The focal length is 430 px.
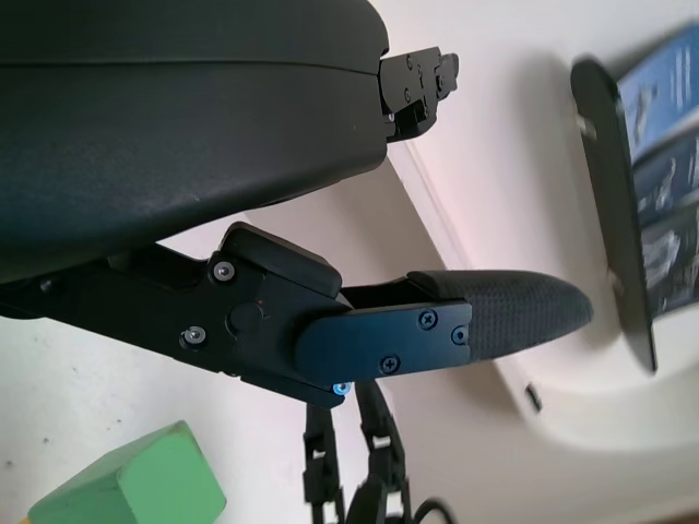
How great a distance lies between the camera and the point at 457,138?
565 millimetres

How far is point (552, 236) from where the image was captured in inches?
26.30

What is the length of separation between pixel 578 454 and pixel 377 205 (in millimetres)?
742

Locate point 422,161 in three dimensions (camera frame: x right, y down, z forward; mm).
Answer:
(99, -131, 579)

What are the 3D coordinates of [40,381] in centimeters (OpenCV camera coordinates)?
(-19.4, 7.8, 26.8)

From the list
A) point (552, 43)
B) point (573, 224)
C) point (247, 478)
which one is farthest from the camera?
point (573, 224)

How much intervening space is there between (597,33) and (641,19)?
1.99 inches

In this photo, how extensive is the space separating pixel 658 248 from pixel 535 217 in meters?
0.187

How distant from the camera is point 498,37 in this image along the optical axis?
0.505m

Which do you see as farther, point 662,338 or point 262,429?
point 662,338

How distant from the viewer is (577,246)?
68.1 centimetres

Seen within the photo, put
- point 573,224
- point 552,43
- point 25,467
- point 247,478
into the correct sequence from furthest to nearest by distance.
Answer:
1. point 573,224
2. point 552,43
3. point 247,478
4. point 25,467

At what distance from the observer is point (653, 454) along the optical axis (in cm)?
90.5

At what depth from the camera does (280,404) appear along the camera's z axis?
1.569ft

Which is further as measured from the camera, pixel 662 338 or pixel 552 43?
pixel 662 338

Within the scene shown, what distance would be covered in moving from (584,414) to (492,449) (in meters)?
0.200

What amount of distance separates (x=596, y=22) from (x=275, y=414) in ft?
1.940

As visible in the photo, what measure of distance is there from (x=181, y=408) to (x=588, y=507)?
3.403ft

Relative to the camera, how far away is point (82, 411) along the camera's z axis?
283 millimetres

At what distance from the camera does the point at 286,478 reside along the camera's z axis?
442mm

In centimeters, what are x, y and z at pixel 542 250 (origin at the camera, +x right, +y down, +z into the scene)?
(30.9, -1.2, 68.2)

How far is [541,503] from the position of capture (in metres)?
0.985

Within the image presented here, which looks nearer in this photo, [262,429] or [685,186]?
[262,429]
